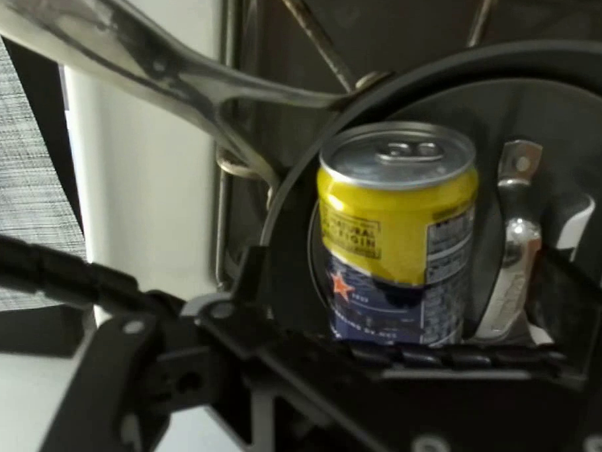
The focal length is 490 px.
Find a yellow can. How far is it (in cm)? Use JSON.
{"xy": [399, 229], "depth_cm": 15.6}
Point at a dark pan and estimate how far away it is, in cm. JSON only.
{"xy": [574, 58], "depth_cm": 16.9}
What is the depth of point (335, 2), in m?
0.232
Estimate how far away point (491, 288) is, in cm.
20.2
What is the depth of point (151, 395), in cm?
10.5
